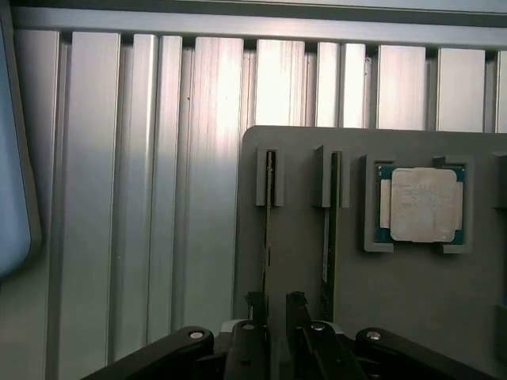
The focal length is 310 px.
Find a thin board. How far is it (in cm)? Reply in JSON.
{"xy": [328, 229], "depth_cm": 18.0}
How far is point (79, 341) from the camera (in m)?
0.197
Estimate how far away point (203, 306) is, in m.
0.198
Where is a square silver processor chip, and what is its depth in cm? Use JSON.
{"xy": [425, 203], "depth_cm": 18.0}
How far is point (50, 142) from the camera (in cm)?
19.8
